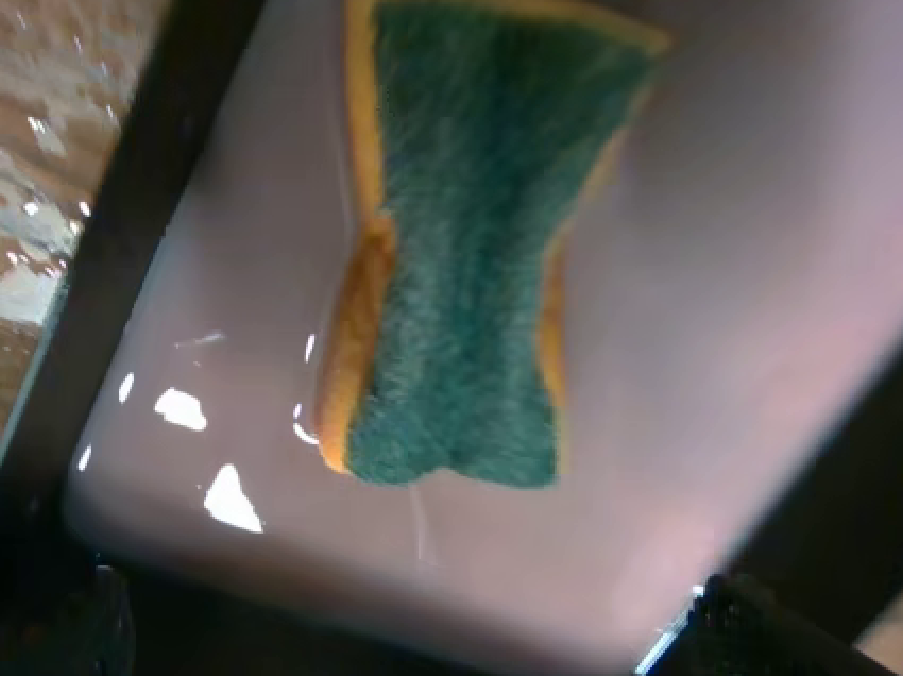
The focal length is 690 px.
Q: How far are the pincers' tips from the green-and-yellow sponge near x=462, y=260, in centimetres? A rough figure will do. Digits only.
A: 7
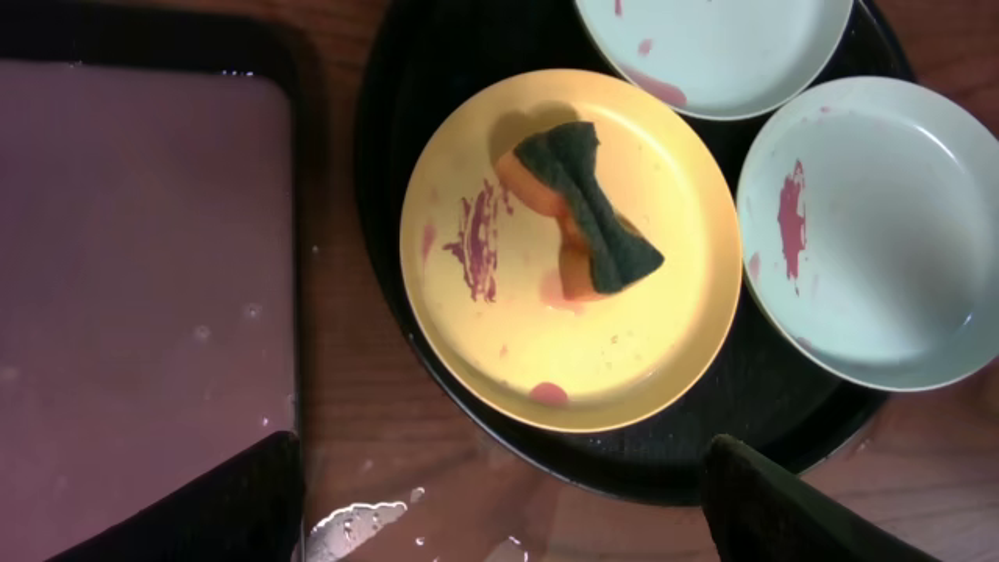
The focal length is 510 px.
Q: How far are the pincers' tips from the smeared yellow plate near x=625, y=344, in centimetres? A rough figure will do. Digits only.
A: 19
